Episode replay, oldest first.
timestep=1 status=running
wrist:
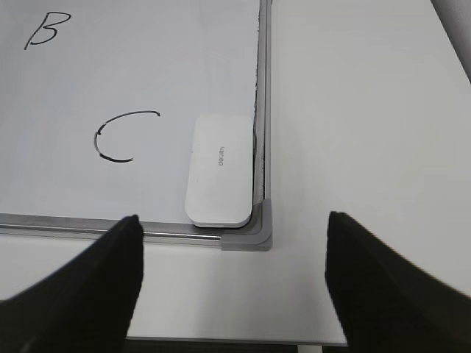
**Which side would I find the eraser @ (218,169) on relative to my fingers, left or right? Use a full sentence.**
For alignment with the eraser @ (218,169), the direction of travel is left.

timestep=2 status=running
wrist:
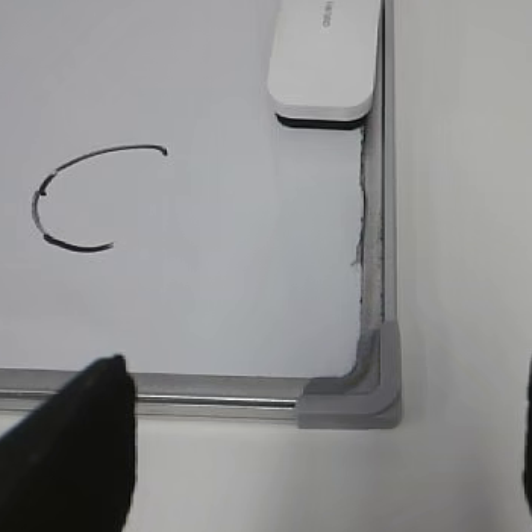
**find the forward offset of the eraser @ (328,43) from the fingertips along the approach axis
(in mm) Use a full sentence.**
The eraser @ (328,43) lies ahead of the gripper tips, along the gripper axis, by 360 millimeters.

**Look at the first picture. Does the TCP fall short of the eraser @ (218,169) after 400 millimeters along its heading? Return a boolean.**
False

